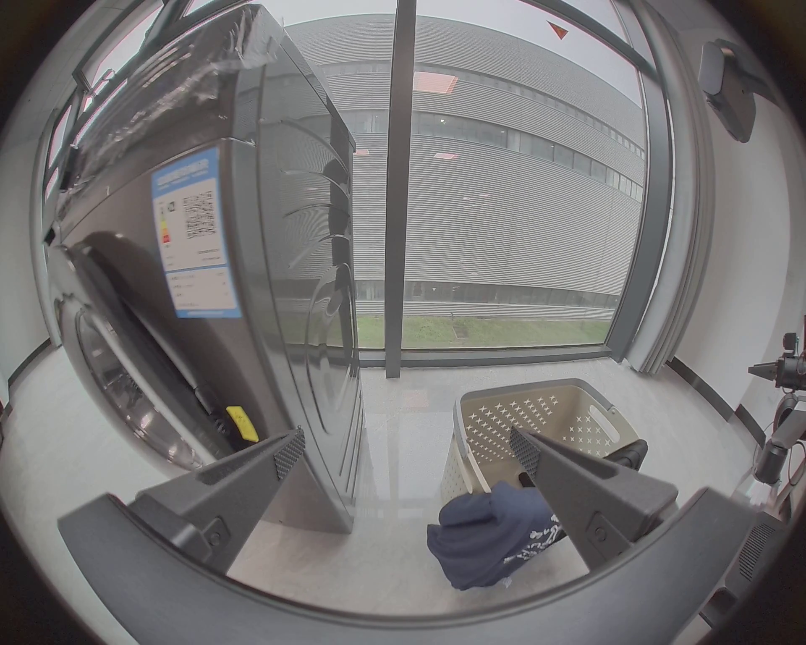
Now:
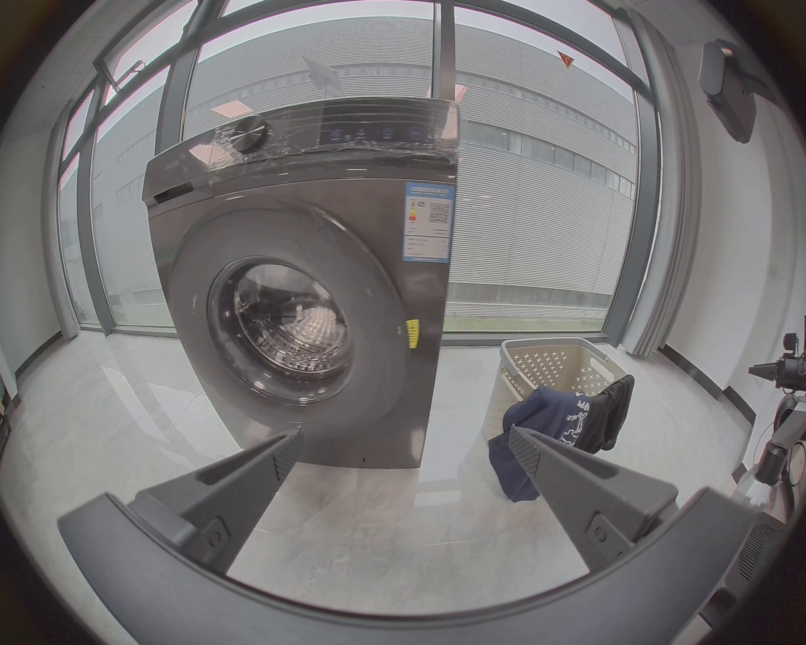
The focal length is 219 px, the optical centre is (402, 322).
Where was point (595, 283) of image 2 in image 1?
[596, 284]
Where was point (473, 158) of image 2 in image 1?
[445, 138]
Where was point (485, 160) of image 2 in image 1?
[460, 141]
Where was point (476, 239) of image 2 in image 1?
[451, 238]
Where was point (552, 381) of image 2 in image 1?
[536, 428]
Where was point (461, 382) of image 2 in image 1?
[426, 416]
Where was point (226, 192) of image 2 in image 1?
out of view
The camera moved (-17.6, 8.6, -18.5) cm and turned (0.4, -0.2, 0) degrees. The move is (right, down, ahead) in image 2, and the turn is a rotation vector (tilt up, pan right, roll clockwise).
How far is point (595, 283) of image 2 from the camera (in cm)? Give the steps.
In image 1: (596, 284)
Lens distortion: too large to triangulate
Depth by eye ≈ 120.1 cm
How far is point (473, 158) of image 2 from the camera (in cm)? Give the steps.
In image 1: (445, 138)
Lens distortion: too large to triangulate
Depth by eye ≈ 87.9 cm
